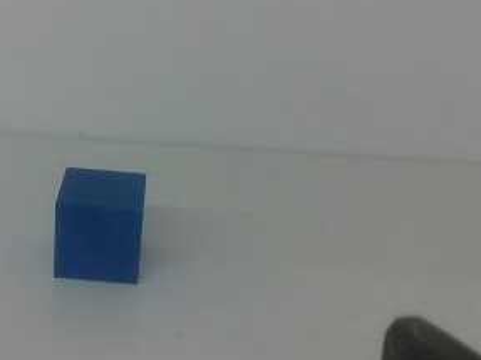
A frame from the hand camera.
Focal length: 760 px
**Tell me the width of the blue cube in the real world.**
~5.0 cm

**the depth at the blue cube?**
~44.2 cm

